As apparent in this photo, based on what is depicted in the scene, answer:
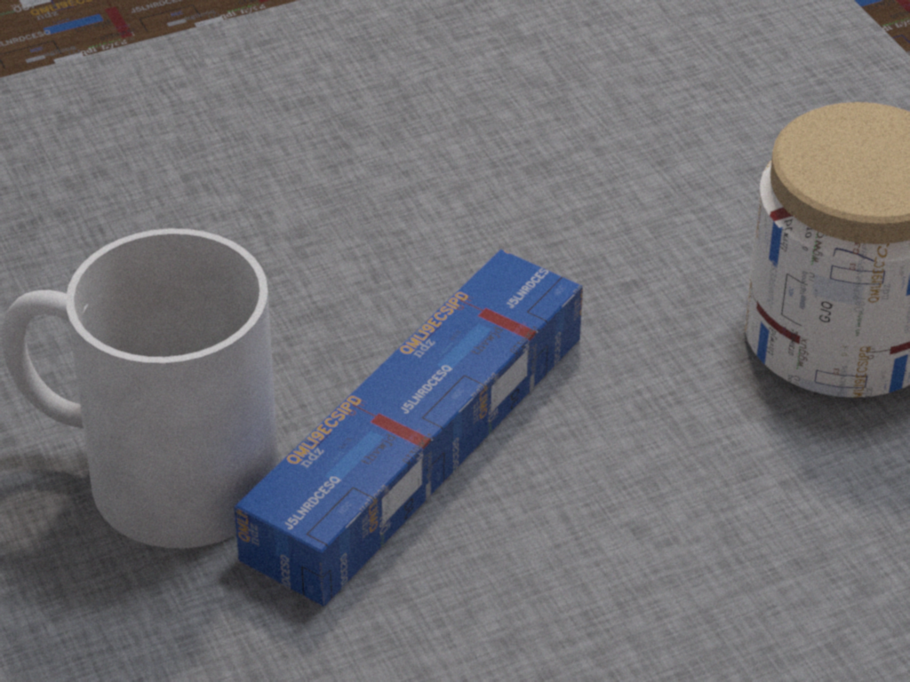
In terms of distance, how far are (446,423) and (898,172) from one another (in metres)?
0.216

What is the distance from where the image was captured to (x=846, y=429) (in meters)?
1.051

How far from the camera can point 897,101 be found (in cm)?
122.2

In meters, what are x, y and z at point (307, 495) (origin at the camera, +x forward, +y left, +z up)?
(0.975, 0.059, -0.062)

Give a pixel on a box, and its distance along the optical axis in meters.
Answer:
(407, 427), 1.003 meters

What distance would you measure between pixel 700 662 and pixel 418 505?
13.9cm

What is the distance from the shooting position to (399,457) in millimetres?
990

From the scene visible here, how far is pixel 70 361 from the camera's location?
1.080 metres

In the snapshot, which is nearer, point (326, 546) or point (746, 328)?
point (326, 546)

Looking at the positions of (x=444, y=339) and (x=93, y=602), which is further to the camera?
(x=444, y=339)

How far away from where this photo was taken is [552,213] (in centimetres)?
115.6

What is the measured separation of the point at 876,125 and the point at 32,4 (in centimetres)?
171.3

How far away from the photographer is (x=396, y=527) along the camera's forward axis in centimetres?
100.4

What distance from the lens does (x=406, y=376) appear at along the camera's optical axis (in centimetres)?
102.5

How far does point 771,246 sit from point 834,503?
0.112 m

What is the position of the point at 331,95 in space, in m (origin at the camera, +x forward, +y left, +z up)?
(1.223, 0.062, 0.124)

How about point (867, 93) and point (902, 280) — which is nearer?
point (902, 280)

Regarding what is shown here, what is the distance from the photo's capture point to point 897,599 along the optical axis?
0.980 metres
